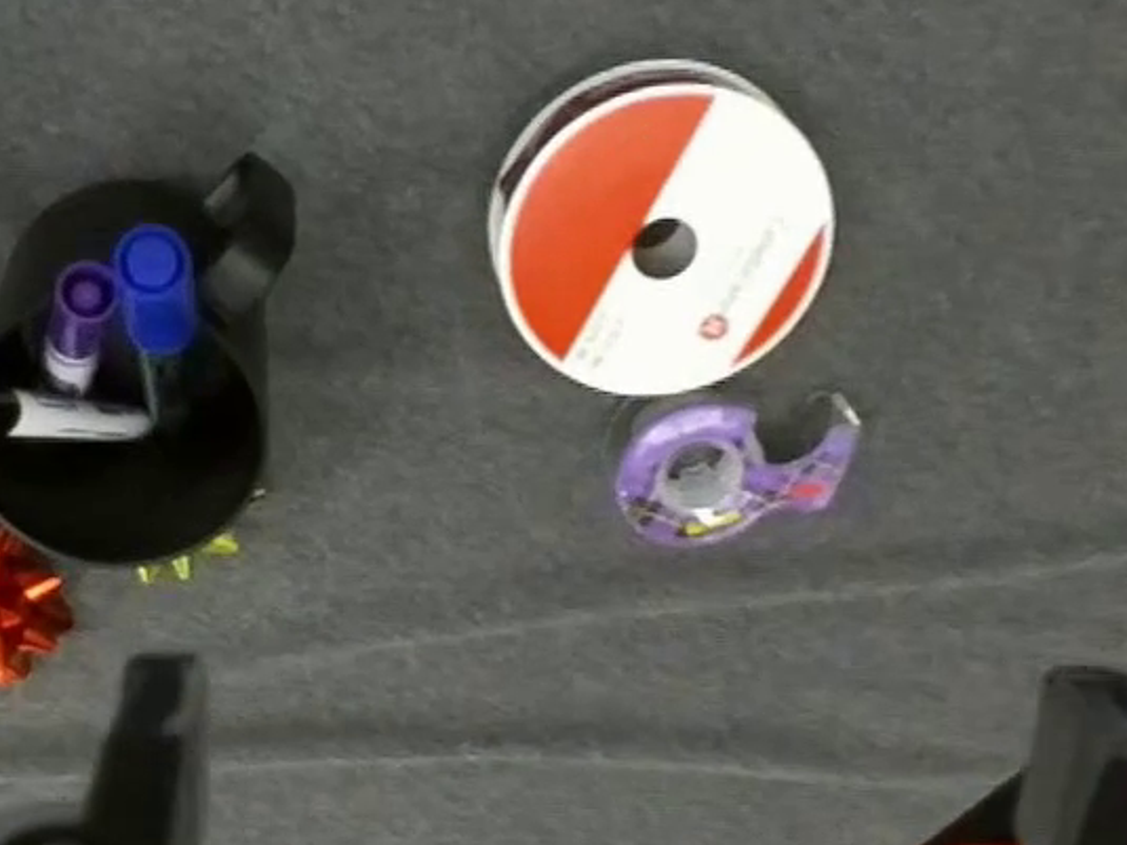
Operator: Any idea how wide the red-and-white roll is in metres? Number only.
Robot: 0.098
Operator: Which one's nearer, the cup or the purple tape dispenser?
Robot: cup
